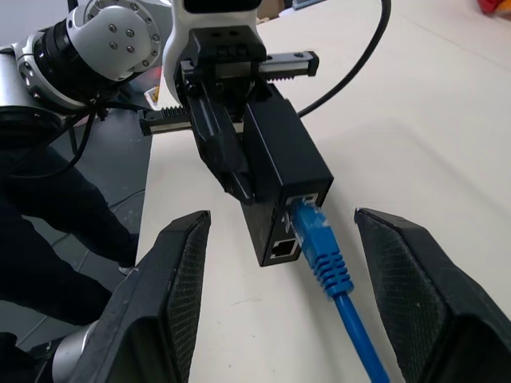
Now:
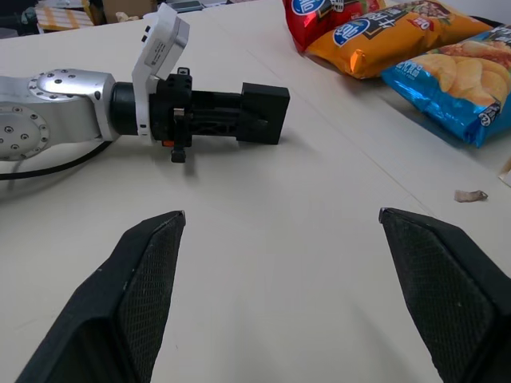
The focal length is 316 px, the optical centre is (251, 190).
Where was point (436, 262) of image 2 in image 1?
on the gripper
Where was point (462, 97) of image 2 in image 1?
out of view
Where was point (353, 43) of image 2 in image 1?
out of view
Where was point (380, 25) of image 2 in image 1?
out of view
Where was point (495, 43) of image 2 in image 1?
out of view
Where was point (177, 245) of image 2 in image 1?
on the gripper
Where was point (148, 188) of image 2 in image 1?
hidden
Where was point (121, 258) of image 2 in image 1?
on the gripper
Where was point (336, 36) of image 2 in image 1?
out of view
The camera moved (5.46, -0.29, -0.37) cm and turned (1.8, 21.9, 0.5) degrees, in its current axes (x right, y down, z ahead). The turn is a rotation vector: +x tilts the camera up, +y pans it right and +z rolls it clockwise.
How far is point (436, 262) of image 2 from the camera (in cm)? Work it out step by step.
In image 1: it moves with the camera, so can't triangulate
Estimated depth ~ 7.3 cm
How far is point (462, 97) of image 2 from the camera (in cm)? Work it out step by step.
In image 1: out of view, so can't triangulate
Estimated depth ~ 30.8 cm
